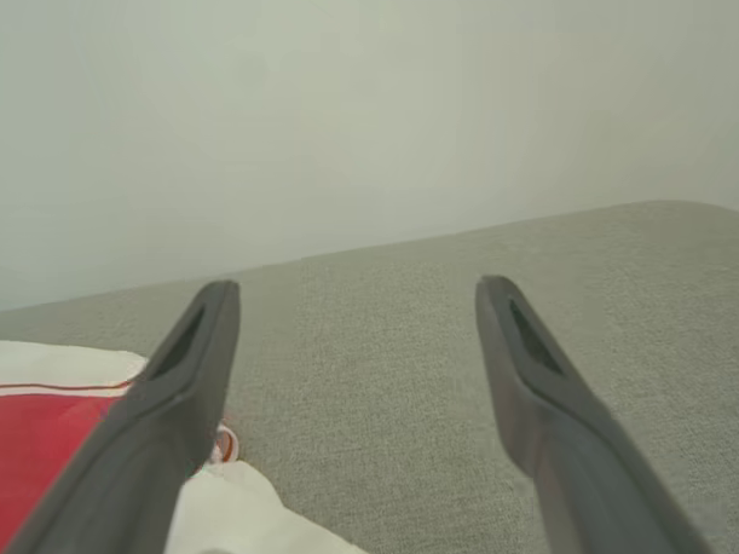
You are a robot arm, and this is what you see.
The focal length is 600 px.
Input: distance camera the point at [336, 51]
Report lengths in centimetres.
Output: Close to 59.9 cm.
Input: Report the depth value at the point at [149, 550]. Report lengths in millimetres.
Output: It's roughly 72 mm from the lens.
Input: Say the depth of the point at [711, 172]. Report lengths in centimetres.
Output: The camera is 66.1 cm from the point at [711, 172].
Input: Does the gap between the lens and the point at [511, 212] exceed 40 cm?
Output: yes
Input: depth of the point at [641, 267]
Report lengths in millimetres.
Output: The point at [641, 267] sits about 402 mm away.
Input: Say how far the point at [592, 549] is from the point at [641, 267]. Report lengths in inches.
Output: Straight line: 14.9 in.
